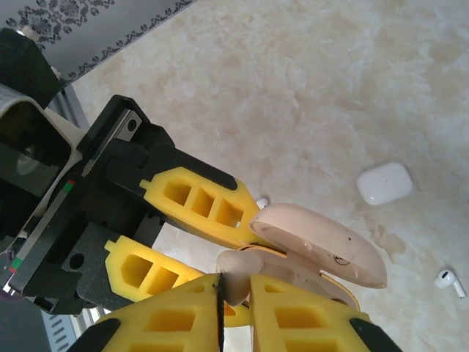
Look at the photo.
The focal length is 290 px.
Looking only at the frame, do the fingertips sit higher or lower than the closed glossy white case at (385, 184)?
lower
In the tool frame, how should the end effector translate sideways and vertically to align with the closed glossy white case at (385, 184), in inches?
7.1 to the right, 3.3 down
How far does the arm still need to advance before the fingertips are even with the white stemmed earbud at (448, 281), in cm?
16.0
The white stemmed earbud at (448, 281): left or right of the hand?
right
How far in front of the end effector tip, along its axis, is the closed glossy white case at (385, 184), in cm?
23.8
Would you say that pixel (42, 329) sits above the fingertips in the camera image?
no
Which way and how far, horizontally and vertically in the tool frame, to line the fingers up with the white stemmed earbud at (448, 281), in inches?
9.1 to the right, 6.4 down
